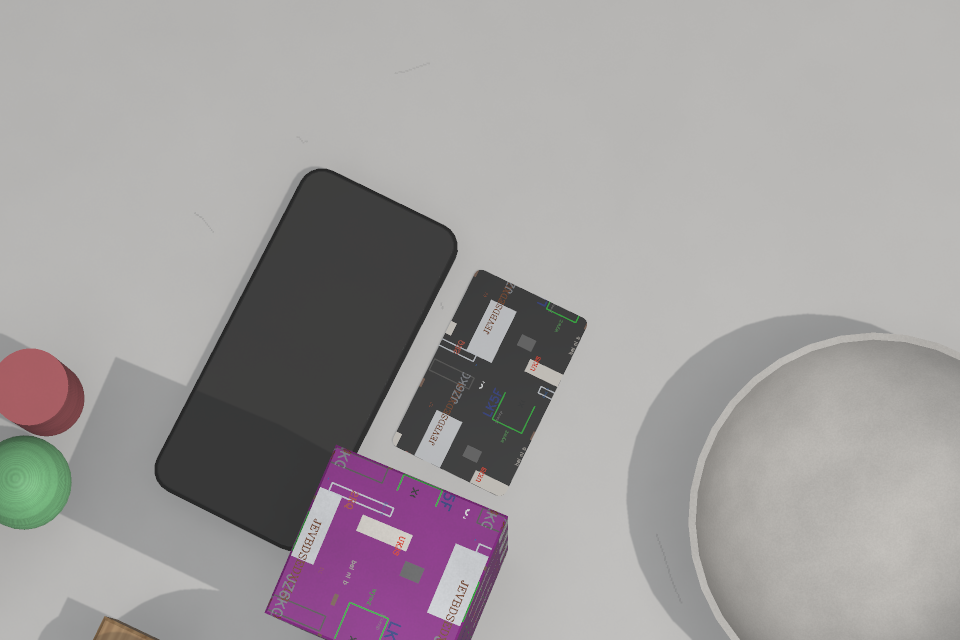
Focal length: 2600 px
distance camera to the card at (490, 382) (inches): 44.3
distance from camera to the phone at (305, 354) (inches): 44.1
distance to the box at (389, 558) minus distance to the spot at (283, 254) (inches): -7.9
